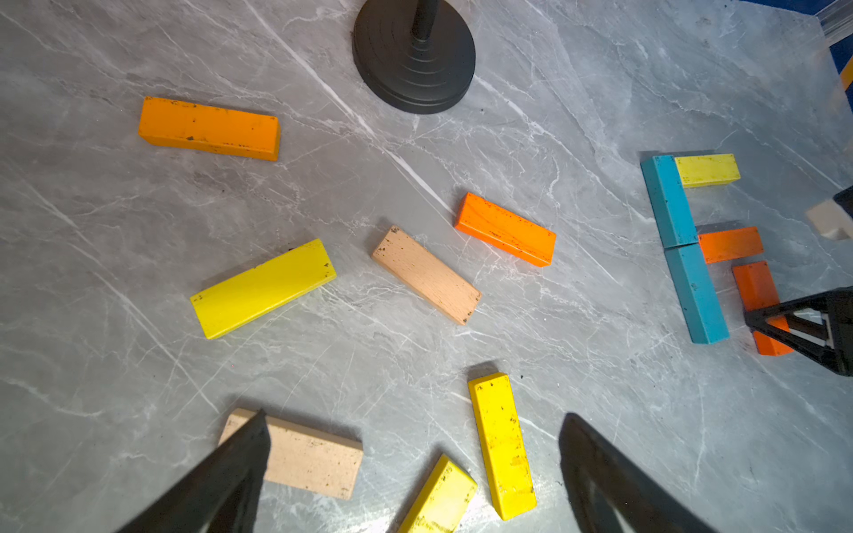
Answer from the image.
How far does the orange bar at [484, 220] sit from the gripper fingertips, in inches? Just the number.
7.3

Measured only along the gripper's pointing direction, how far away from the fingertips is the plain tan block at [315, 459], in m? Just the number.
0.056

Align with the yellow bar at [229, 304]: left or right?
left

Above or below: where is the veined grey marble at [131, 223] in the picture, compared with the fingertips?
above

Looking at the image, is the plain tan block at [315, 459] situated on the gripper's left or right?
left

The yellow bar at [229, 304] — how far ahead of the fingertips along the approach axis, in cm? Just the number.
10.2

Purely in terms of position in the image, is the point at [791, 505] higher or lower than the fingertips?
lower

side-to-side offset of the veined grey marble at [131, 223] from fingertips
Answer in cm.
left: 19.7

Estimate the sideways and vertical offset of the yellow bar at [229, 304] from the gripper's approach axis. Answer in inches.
left: 4.9, then down: 1.0

